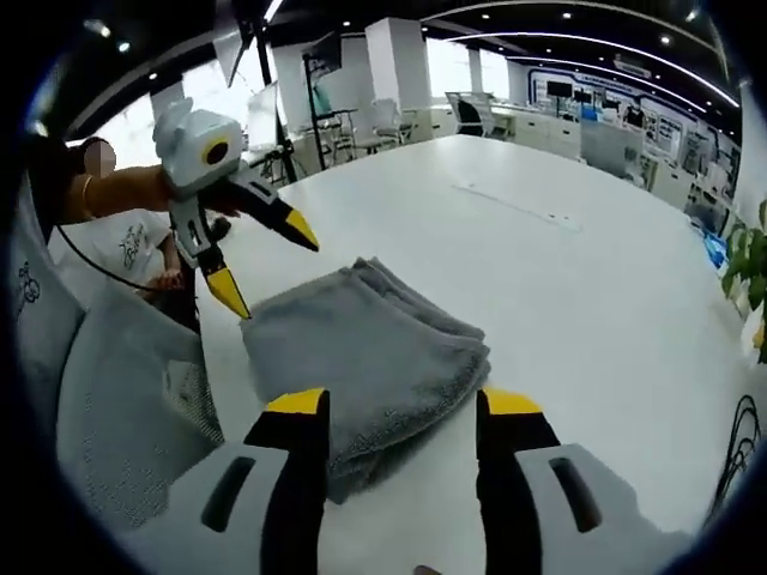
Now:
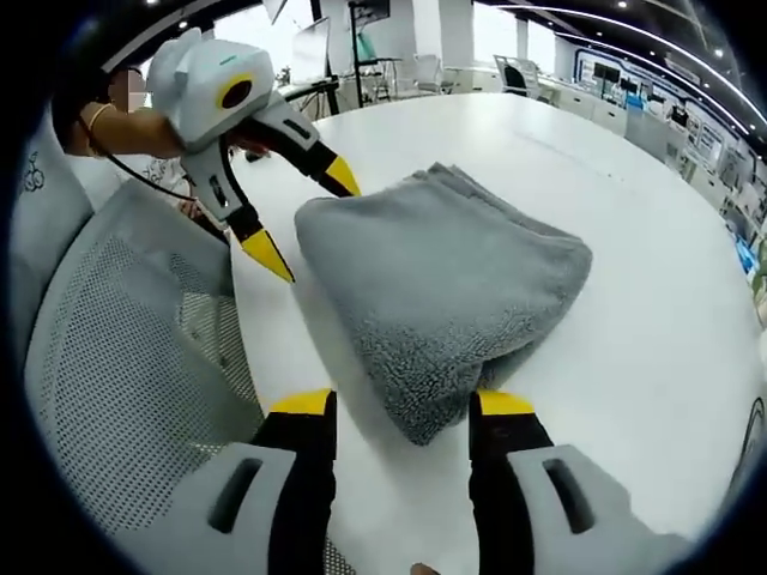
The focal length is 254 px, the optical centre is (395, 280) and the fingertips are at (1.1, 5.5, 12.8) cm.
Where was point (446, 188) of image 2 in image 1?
[364, 286]
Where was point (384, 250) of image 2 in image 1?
[308, 353]
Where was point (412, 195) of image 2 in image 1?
[336, 295]
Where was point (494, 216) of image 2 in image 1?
[398, 316]
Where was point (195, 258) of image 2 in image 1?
[172, 344]
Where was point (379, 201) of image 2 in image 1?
[308, 303]
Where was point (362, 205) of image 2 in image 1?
[295, 308]
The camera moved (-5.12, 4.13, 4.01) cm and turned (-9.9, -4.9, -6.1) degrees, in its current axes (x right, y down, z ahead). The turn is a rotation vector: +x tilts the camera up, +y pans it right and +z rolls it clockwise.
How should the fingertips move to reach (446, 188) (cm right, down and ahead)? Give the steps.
In image 1: (364, 286)
Lens distortion: small
Without the rotation = (364, 286) rotated by (9.9, 4.9, 6.1) degrees = (388, 240)
Shift in x = 388 - 446 = -58 px
Pixels from centre = 388 - 395 = -7 px
Depth = (focal length · move right - pixels from centre · move ahead) / shift = (254 · (-5.12) - (-7) · 4.01) / (-58) = (-1300.48 - (-28.07)) / (-58) = -1272.41 / (-58) = 21.9 cm
Right of the camera ≈ 4.7 cm
Down from the camera ≈ -8.4 cm
Offset = (right, down, depth) - fingertips = (4.7, -8.4, 21.9) - (1.1, 5.5, 12.8) = (3.6, -13.9, 9.1) cm
Between the fingers? no
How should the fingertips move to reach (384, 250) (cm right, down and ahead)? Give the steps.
In image 1: (308, 353)
Lens distortion: too large to triangulate
Depth by eye ≈ 15.7 cm
Right of the camera = (x - centre x) · depth / focal length = (384 - 395) · 15.7 / 254 = -0.7 cm
Down from the camera = (y - centre y) · depth / focal length = (250 - 280) · 15.7 / 254 = -1.9 cm
Offset = (right, down, depth) - fingertips = (-0.7, -1.9, 15.7) - (1.1, 5.5, 12.8) = (-1.8, -7.4, 2.9) cm
Between the fingers? no
